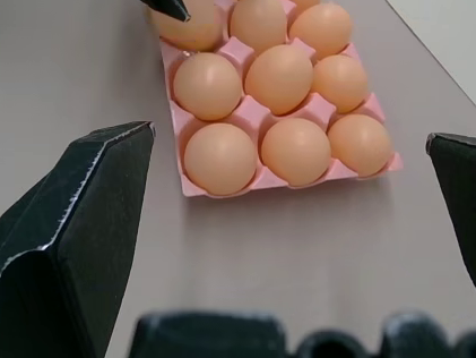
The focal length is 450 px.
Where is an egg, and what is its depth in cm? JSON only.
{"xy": [221, 154], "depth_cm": 22.8}
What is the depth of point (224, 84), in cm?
25.1
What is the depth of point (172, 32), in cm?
27.1
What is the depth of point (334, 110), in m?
0.28
